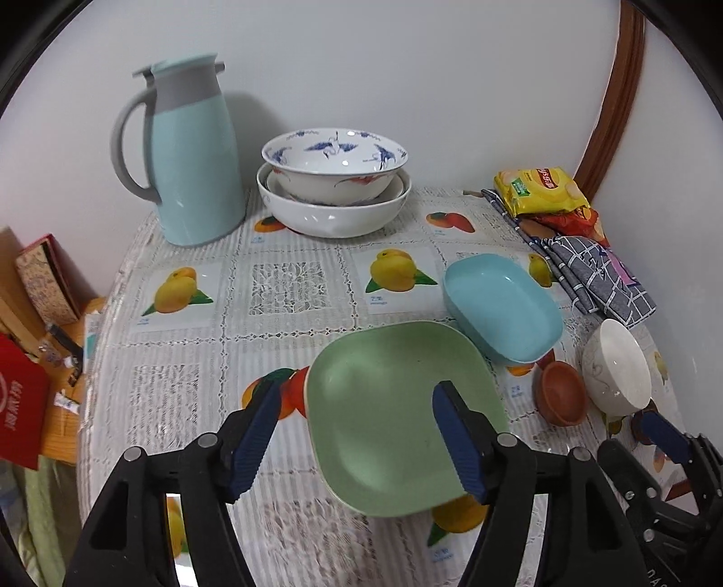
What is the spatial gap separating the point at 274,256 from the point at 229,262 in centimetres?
5.4

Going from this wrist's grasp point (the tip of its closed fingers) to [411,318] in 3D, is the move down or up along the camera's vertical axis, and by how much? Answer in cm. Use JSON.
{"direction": "up", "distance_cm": 3.0}

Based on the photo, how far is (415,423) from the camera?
0.204 meters

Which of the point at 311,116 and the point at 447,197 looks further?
the point at 447,197

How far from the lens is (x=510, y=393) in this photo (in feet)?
0.766

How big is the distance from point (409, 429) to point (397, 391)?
3.3 centimetres

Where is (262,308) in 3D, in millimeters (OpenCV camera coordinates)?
(-92, -5, 259)

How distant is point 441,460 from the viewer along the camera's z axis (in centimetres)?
18.6

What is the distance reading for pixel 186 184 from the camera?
0.797 ft

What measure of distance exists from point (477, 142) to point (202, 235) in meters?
0.499

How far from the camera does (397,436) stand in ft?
0.648

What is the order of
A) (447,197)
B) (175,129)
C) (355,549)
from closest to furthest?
(355,549), (175,129), (447,197)

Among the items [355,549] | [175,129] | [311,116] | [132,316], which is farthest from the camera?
[311,116]

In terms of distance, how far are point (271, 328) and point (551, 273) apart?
41.2cm

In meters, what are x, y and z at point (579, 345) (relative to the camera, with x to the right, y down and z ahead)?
(0.293, 0.041, 0.278)

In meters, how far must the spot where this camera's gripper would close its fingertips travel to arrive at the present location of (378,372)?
0.097

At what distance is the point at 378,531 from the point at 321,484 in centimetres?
5.7

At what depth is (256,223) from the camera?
343 millimetres

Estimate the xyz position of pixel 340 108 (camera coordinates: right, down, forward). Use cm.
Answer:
(-2.6, -31.4, 33.7)

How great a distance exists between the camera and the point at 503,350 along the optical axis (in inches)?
10.20

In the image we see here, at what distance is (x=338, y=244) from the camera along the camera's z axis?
332mm

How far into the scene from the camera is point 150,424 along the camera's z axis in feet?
0.572

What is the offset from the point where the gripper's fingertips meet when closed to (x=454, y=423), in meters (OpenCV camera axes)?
(0.034, 0.004, -0.043)

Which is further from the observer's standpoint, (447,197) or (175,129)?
(447,197)

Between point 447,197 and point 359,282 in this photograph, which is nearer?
point 359,282

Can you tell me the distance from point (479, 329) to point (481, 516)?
0.606 ft

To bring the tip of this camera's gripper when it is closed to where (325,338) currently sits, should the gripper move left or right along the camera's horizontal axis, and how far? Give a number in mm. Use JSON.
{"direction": "left", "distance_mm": 29}
